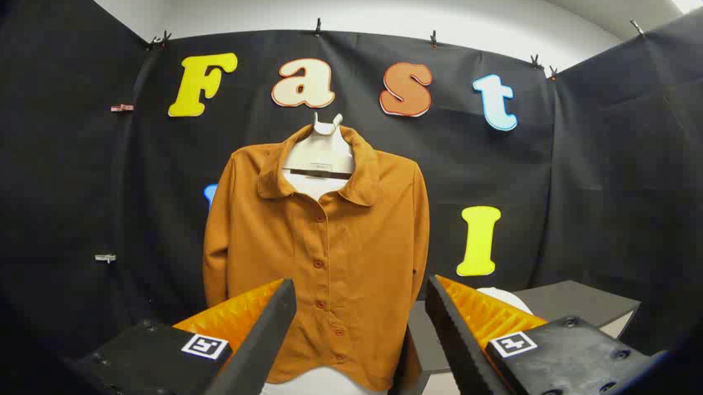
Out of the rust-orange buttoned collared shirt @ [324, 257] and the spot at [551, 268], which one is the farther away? spot at [551, 268]
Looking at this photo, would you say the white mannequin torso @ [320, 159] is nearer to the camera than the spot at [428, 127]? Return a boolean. True
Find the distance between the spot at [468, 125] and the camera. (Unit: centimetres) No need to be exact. 94
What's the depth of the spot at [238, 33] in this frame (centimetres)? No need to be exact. 89
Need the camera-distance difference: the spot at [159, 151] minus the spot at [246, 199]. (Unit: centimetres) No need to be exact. 35
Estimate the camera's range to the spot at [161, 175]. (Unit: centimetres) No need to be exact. 83
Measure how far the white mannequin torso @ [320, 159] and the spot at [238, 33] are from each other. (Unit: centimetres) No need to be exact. 92
